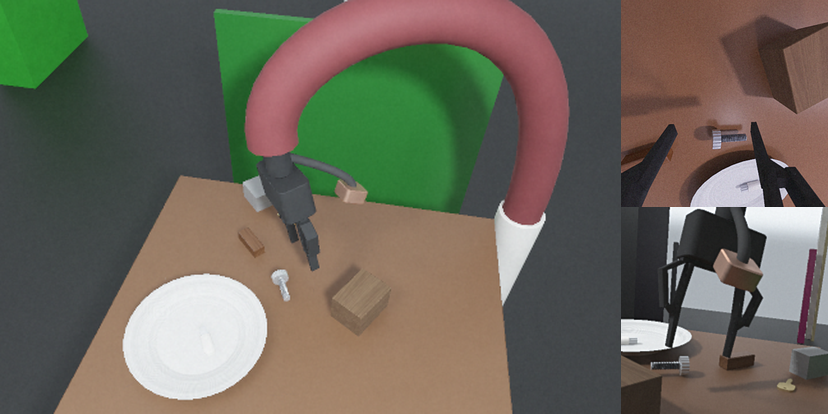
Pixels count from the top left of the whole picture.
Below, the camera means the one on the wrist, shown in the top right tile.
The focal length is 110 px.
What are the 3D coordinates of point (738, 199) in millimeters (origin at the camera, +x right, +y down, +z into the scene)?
(34, 229, 281)

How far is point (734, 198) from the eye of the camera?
27.6cm

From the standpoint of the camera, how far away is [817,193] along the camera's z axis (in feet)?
1.185

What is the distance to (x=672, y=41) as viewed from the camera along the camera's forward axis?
5.17 inches

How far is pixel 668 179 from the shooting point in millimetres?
220

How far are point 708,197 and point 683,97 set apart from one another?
22.1 cm

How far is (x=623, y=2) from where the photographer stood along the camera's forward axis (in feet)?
0.371

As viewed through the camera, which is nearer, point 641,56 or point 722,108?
point 641,56

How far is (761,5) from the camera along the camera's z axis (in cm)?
12.7

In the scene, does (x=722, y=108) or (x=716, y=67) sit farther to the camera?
(x=722, y=108)

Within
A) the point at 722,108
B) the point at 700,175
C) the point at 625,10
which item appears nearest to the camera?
the point at 625,10

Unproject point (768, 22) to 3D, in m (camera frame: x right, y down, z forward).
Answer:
(0.056, -0.102, 0.136)

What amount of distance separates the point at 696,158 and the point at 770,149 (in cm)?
14.7

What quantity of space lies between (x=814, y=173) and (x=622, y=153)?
435 millimetres

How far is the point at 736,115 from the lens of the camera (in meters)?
0.185

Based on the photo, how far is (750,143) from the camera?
0.712 feet

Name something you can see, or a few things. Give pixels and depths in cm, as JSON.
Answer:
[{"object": "plug", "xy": [750, 186], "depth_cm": 25.1}, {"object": "bolt", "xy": [725, 138], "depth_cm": 17.9}, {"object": "plate", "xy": [729, 194], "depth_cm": 26.6}, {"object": "block", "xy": [803, 66], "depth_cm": 10.9}]

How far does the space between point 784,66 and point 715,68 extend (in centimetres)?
8.3
